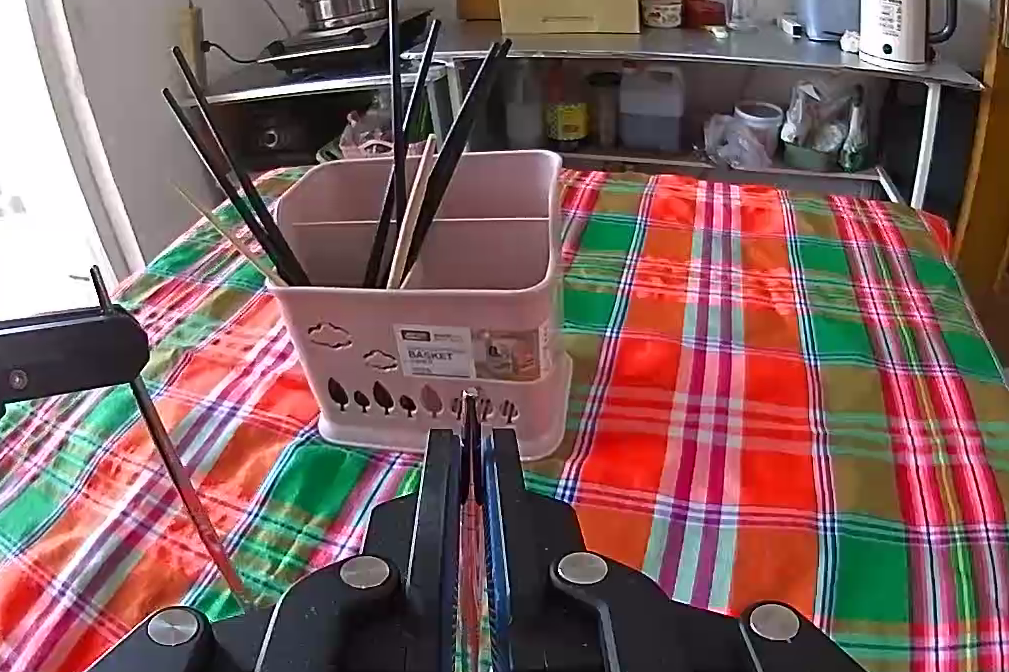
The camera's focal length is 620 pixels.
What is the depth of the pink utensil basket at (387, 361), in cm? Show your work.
Actual size ≈ 14.1 cm
Edge pixels: (284, 318), (560, 302)
Size in pixels = √((560 - 284)² + (318 - 302)²) = 276 px
Distance from the camera = focal length · actual size / size in pixels = 620 · 14.1 / 276 = 31.7 cm
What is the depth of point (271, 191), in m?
0.697
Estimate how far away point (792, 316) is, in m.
0.391
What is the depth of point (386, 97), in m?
1.357
